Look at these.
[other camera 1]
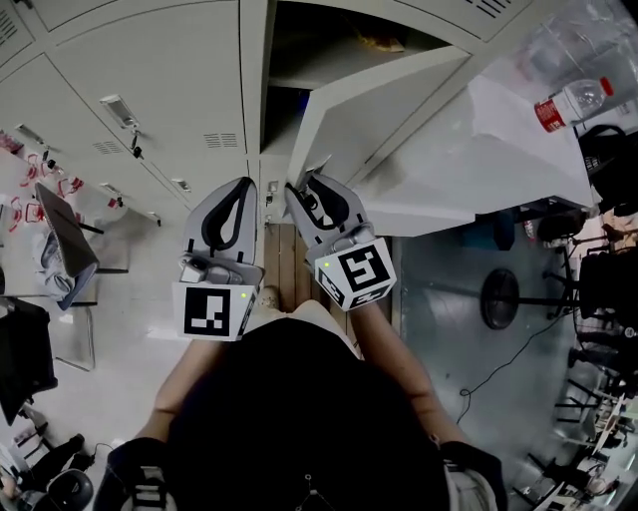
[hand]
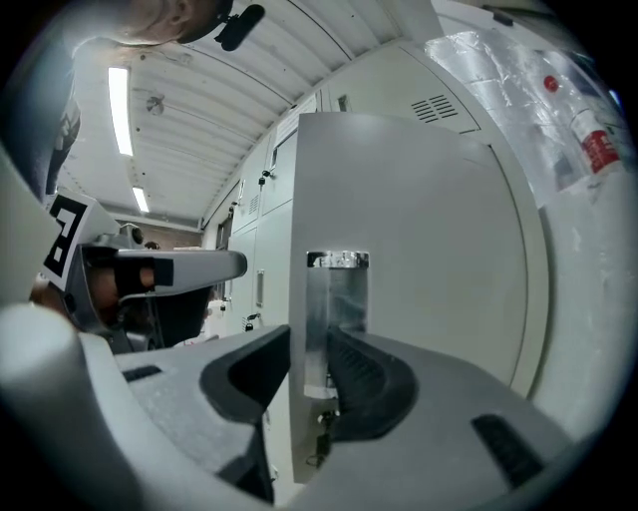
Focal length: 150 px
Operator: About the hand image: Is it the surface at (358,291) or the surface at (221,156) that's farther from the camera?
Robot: surface at (221,156)
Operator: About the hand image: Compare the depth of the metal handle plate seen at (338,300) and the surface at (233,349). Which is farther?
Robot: metal handle plate seen at (338,300)
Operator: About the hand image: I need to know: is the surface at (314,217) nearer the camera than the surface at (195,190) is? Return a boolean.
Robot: True
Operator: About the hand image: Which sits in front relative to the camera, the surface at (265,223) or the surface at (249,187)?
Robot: surface at (265,223)
